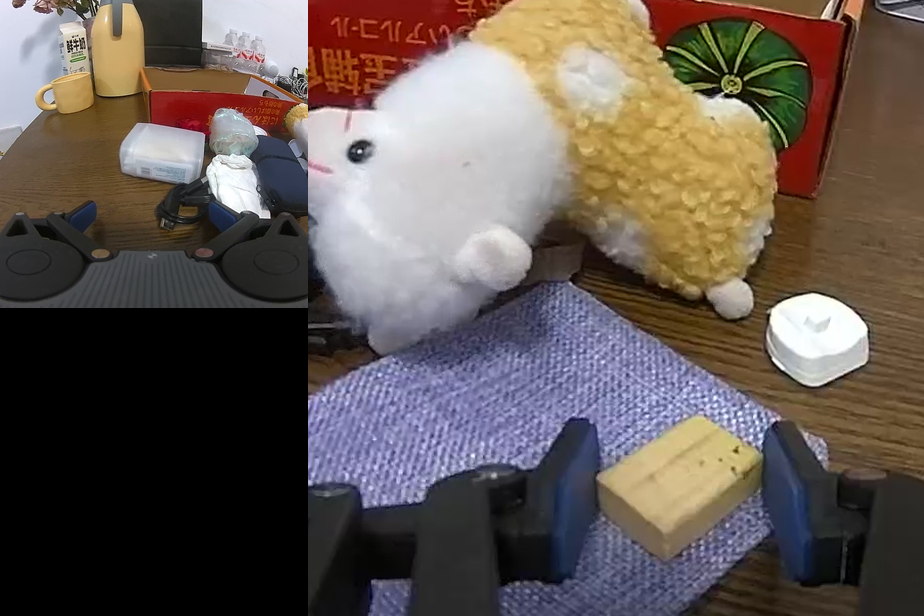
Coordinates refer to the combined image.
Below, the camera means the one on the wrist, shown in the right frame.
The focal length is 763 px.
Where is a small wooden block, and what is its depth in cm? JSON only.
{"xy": [680, 485], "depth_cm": 14.3}
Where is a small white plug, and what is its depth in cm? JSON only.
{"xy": [817, 335], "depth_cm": 20.3}
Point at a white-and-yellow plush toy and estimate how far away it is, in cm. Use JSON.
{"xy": [527, 158], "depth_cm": 17.6}
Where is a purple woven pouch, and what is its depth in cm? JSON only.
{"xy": [497, 412], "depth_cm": 17.7}
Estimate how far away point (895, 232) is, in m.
0.27
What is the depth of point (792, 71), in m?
0.25
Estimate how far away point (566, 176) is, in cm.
18.8
